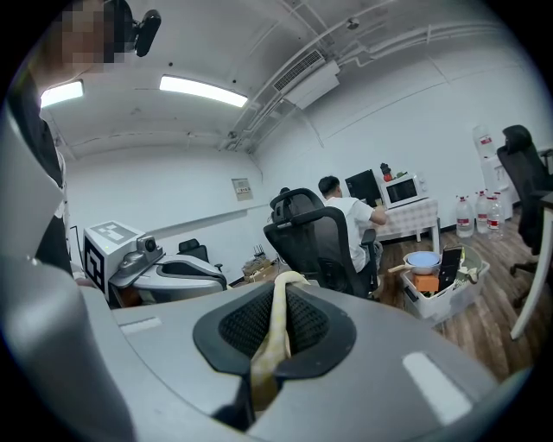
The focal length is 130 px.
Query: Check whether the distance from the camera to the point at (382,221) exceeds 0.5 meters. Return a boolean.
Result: true
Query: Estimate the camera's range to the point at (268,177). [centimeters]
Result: 330.1 centimeters
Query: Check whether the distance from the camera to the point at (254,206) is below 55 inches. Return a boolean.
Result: false
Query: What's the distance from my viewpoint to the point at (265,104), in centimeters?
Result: 207.6 centimeters
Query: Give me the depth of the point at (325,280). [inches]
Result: 27.1 inches
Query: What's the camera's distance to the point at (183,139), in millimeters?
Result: 2053 millimeters
